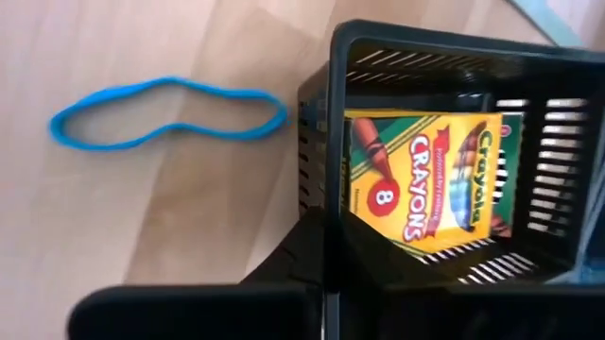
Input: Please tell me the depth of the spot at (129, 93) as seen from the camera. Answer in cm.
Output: Approximately 10.9 cm.
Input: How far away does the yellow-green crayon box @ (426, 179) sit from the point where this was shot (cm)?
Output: Approximately 14.5 cm.
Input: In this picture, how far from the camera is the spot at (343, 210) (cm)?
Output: Approximately 10.3 cm.
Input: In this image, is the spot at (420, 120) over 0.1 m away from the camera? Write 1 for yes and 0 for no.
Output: 1
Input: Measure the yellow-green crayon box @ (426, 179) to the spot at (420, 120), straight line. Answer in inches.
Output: Approximately 1.1 in.
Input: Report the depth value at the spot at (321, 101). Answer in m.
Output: Approximately 0.102 m.
